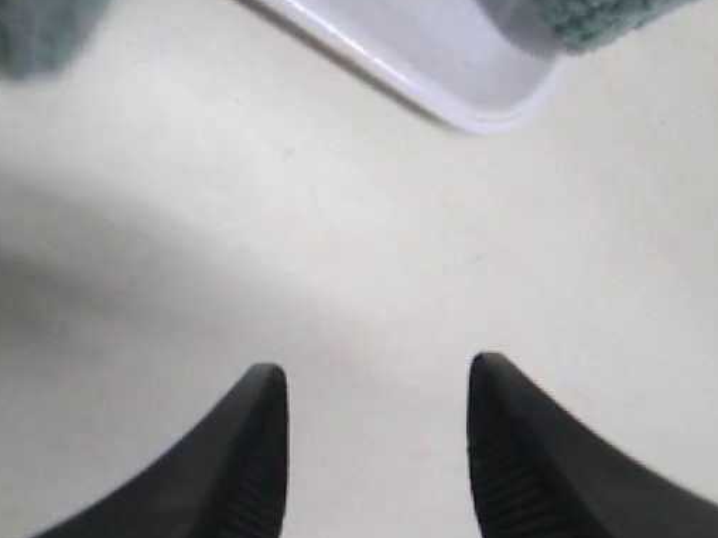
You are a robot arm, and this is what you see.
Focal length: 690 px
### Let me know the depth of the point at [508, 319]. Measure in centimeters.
24 cm.

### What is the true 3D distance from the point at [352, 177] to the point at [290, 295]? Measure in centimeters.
4 cm.

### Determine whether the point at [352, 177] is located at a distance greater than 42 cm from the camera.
Nope.

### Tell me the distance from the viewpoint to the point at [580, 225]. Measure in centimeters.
25 cm.

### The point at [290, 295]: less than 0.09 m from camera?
Nope.

